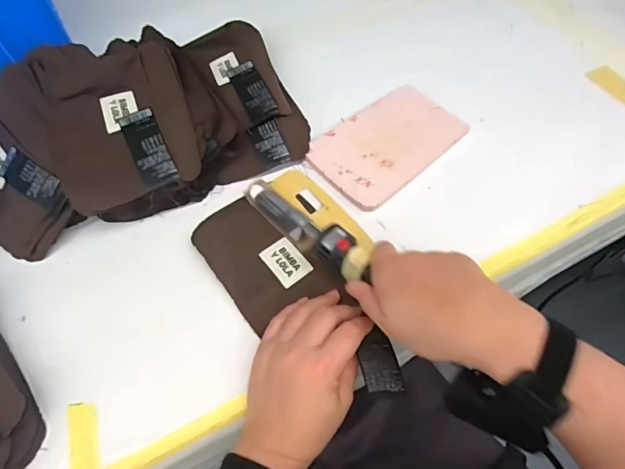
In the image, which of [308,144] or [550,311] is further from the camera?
[550,311]

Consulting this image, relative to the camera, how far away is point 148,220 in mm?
465

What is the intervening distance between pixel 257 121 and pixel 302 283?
204 millimetres

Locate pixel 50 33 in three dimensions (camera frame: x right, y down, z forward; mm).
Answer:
(-345, -265, 551)

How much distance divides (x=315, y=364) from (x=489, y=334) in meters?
0.127

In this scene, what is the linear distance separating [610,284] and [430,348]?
4.189 feet

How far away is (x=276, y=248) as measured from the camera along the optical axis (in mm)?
433

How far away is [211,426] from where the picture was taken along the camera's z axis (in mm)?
360

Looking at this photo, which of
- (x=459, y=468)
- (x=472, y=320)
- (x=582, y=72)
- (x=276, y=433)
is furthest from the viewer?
(x=582, y=72)

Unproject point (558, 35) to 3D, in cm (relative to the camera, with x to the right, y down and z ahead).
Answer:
(35.1, -28.3, 59.5)

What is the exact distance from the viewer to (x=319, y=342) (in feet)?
1.072

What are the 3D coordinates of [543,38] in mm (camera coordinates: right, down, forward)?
(329, -278, 595)

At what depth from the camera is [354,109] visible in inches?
22.00

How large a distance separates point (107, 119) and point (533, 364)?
0.440 m

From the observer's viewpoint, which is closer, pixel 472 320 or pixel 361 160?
pixel 472 320

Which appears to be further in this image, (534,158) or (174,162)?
(534,158)

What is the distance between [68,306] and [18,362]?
0.204ft

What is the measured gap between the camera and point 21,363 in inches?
15.22

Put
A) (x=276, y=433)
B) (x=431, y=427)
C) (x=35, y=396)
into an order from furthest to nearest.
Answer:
(x=431, y=427) → (x=35, y=396) → (x=276, y=433)

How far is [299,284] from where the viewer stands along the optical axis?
41.3 centimetres

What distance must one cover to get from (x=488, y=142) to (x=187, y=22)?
2.178 ft

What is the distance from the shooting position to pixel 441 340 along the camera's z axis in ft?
0.942

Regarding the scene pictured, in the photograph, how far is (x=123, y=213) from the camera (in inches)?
17.78
